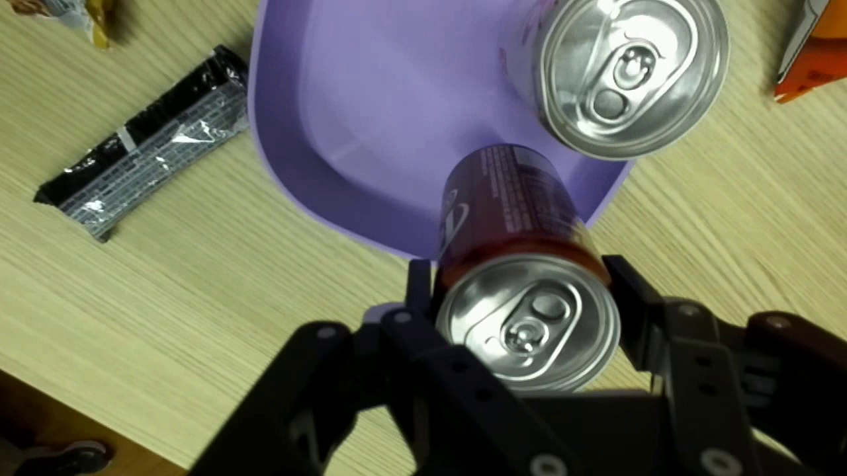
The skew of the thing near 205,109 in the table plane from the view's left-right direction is 33°.
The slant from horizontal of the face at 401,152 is 0°.
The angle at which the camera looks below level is 63°.
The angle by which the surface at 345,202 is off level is 67°.
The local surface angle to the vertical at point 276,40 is 17°.
